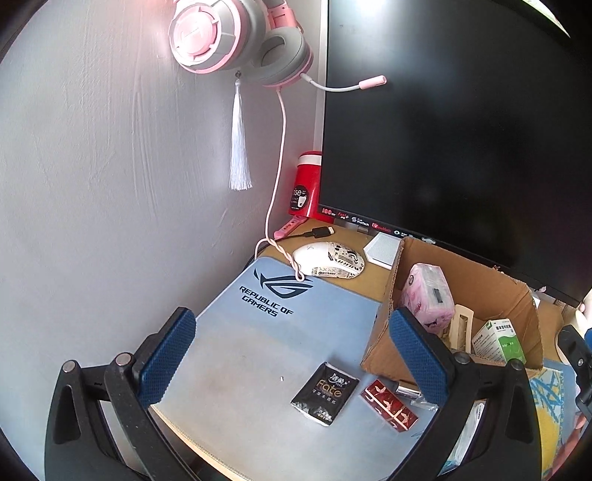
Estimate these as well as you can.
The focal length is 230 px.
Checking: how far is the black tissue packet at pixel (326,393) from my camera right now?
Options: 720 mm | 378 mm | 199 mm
199 mm
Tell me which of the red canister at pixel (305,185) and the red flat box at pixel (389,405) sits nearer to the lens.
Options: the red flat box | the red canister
the red flat box
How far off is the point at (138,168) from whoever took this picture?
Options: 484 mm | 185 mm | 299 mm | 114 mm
185 mm
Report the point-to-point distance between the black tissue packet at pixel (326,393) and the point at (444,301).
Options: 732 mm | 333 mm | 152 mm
152 mm
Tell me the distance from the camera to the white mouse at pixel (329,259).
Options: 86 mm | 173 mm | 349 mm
349 mm
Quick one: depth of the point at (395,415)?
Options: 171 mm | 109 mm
171 mm
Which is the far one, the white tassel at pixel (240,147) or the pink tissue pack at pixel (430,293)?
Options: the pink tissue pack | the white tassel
the white tassel
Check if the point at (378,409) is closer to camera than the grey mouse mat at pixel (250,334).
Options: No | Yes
Yes
